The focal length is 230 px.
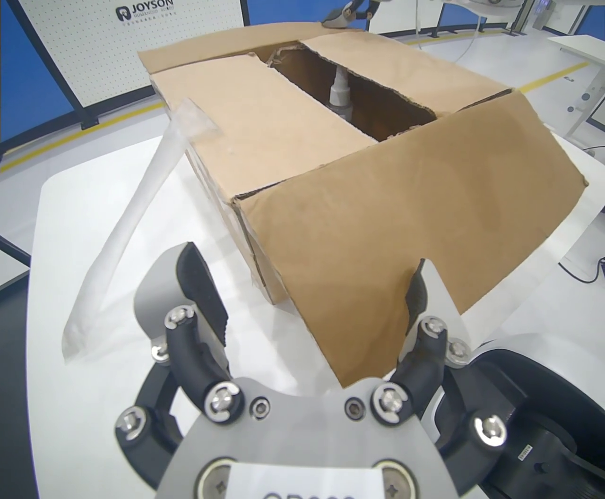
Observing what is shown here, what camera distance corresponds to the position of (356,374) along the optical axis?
116mm

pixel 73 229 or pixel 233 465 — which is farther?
pixel 73 229

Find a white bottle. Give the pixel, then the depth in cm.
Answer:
(339, 91), 29.8 cm

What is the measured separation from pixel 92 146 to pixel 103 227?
1857mm

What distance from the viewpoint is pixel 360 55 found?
265 millimetres

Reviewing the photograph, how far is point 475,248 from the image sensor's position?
142mm

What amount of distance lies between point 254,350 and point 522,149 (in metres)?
0.316

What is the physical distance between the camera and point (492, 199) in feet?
0.535

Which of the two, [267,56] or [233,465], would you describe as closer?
[233,465]

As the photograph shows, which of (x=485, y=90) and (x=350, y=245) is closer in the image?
(x=350, y=245)

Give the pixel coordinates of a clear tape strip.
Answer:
[132,221]

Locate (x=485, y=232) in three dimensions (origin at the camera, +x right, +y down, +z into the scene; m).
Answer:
(0.119, -0.011, 0.147)

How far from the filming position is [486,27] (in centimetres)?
311.3

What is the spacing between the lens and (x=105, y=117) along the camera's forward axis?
172.0cm

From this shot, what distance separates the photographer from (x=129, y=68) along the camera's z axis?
1612mm

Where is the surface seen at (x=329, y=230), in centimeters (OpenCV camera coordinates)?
(1.3, -1.1, 13.0)

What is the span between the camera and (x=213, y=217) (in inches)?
12.86

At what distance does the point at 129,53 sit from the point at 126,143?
727 millimetres

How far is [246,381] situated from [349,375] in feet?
0.228
